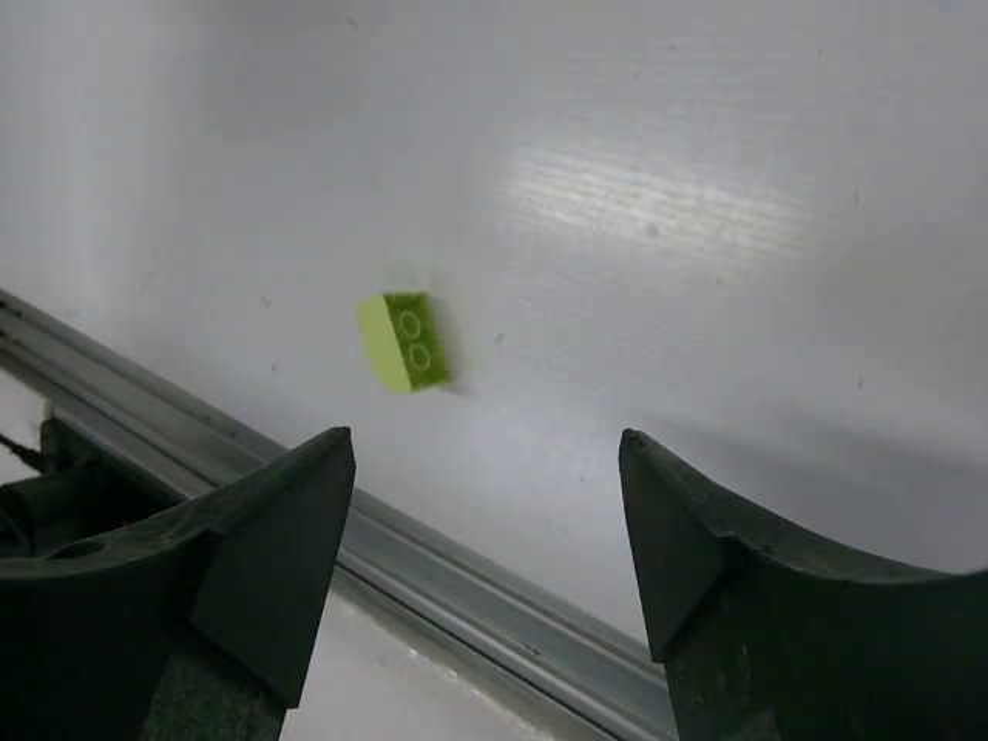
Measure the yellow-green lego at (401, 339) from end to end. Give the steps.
Actual size ≈ 4.5 cm
Opposite edges: (388, 293), (416, 390)
Apparent size = sqrt((416 - 388)^2 + (390 - 293)^2) = 101 px
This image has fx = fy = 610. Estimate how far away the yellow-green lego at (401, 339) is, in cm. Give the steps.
Depth = focal length * actual size / apparent size = 610 * 4.5 / 101 = 27.2 cm
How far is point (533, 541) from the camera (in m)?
0.28
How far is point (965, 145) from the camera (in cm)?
18.5
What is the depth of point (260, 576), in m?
0.10
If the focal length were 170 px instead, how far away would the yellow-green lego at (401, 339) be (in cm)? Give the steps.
Depth = focal length * actual size / apparent size = 170 * 4.5 / 101 = 7.6 cm
